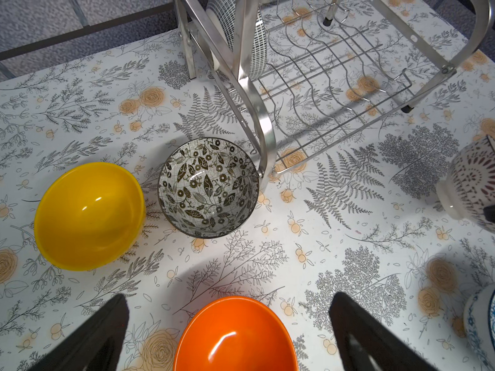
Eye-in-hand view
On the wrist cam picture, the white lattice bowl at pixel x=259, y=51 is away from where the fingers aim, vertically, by 0.11 metres up.
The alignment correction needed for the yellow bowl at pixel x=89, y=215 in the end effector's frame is 0.17 metres left and 0.06 metres down.
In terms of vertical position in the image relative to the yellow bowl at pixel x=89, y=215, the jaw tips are further down.
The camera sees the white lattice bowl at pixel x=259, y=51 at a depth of 0.24 metres.
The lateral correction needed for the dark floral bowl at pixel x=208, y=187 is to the left.
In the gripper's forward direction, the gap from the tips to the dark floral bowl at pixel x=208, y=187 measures 0.20 metres.
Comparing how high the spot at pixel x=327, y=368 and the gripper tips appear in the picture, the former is lower.
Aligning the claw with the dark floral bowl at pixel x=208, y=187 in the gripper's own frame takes 0.03 metres left and 0.05 metres down.
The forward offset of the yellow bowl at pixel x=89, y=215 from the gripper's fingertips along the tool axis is 0.16 metres.
